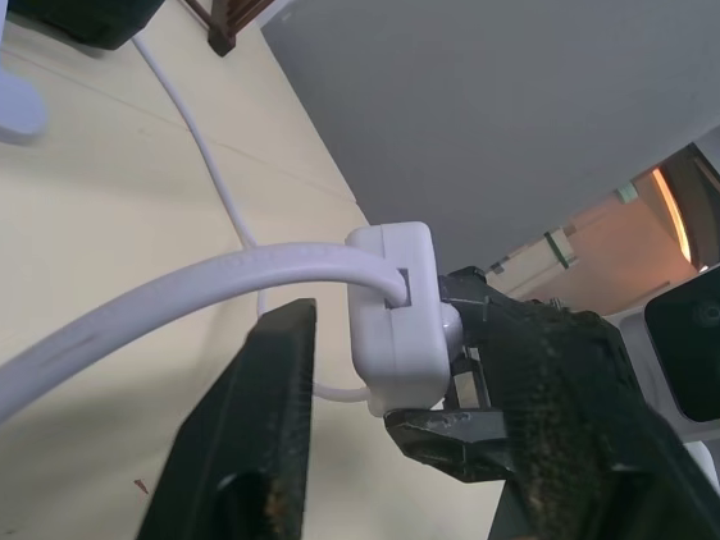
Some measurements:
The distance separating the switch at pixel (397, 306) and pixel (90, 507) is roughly 14.0 cm.
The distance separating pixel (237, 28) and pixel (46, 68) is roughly 31.9 cm.
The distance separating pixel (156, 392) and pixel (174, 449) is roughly 16.3 cm.
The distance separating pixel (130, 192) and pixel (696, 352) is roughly 26.5 cm.
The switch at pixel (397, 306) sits 9.4 cm from the camera.
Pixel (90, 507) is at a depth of 16.5 cm.
